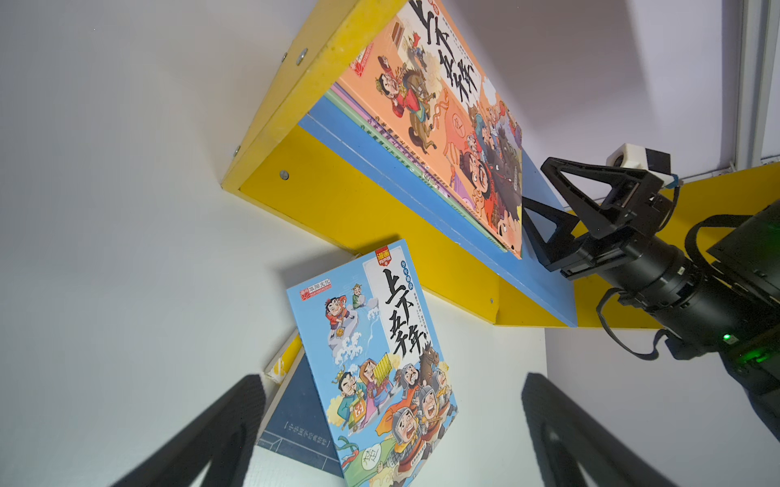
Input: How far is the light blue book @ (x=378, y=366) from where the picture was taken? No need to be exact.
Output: About 301 millimeters
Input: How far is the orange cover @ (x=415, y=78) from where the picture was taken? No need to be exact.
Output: About 197 millimeters
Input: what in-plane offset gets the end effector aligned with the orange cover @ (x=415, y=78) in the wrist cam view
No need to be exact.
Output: 18 millimeters to the right; 94 millimeters up
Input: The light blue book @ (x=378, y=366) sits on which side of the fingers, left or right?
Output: Left
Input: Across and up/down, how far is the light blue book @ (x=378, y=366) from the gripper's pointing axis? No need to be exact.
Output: 15 millimeters to the left; 170 millimeters down
